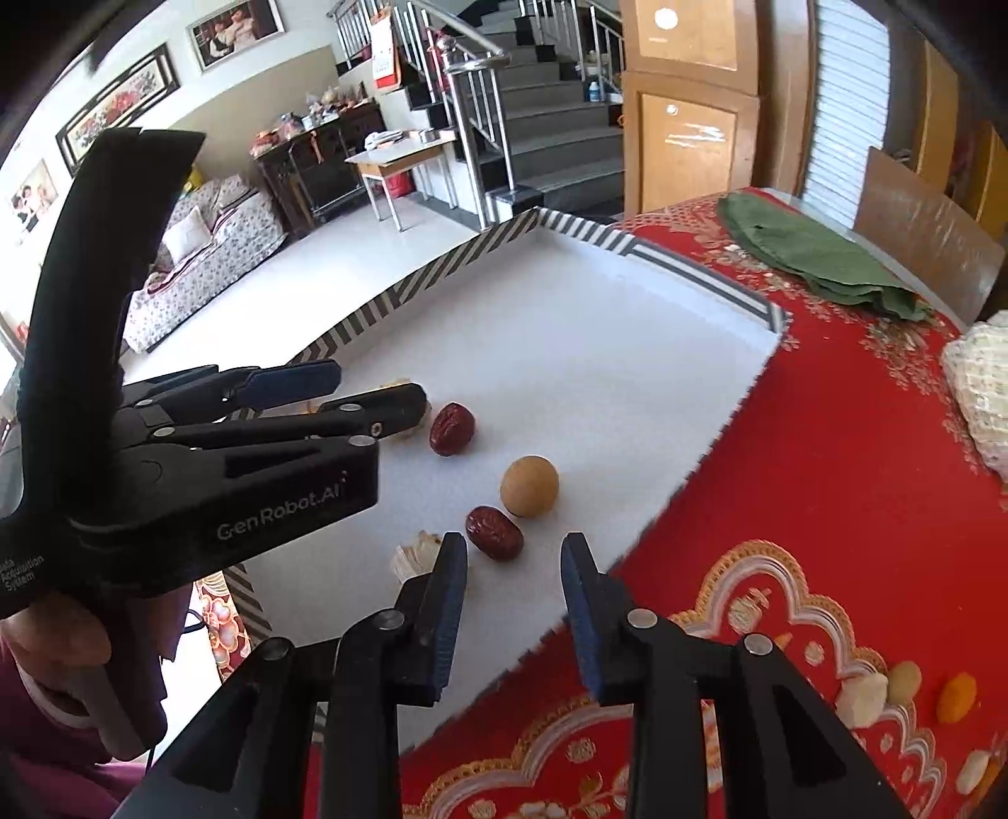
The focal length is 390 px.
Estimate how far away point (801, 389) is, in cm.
19.8
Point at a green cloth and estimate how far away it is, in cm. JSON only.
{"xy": [750, 220], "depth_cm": 29.5}
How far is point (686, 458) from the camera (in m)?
0.183
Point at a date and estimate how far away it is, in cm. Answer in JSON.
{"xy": [491, 530], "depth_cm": 16.4}
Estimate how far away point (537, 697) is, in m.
0.139
